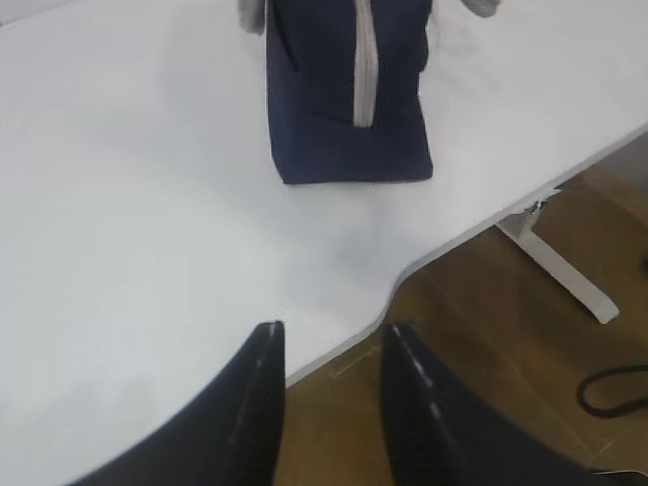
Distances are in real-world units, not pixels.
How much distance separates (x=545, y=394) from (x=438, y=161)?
0.85 metres

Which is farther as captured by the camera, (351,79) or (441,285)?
(441,285)

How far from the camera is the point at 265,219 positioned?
439 mm

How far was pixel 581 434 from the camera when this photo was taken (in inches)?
41.48

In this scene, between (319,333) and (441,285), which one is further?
(441,285)

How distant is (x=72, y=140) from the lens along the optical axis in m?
0.51

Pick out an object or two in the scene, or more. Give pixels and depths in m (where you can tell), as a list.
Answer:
- black cable [585, 398]
- bag [344, 112]: 0.390 m
- white table leg [562, 267]: 1.279 m

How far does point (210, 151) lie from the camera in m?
0.50

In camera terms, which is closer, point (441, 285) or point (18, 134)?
point (18, 134)

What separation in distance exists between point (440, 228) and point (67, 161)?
36.6cm

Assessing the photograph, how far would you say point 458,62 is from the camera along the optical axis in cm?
57.5

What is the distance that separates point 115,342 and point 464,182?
1.053 ft

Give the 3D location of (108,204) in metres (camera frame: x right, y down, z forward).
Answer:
(-0.196, -0.020, 0.457)

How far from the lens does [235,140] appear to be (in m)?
0.51

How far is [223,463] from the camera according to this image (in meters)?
0.06

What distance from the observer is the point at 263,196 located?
45.6 centimetres

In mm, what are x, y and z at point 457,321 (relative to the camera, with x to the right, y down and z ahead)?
(326, 233, 1224)

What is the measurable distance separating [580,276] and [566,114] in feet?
2.89
